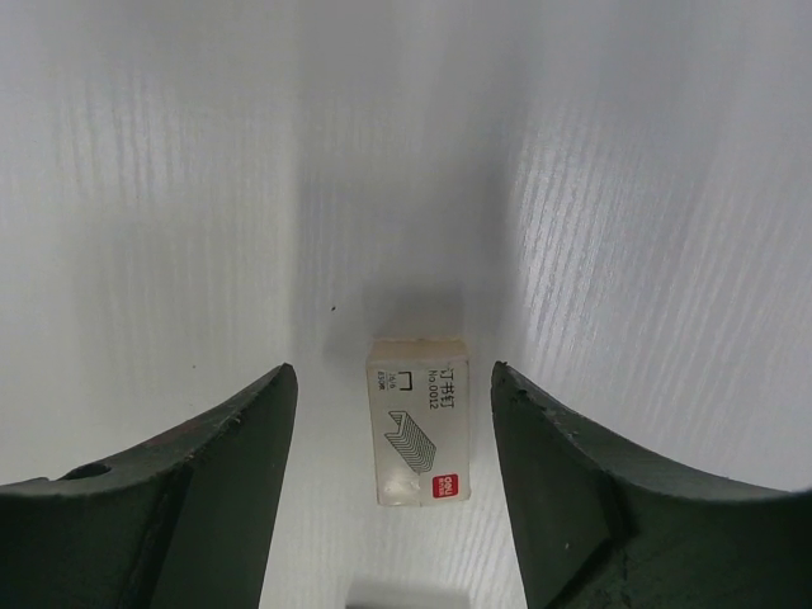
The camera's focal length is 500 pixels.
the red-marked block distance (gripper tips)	4.3 centimetres
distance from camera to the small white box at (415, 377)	14.9 centimetres
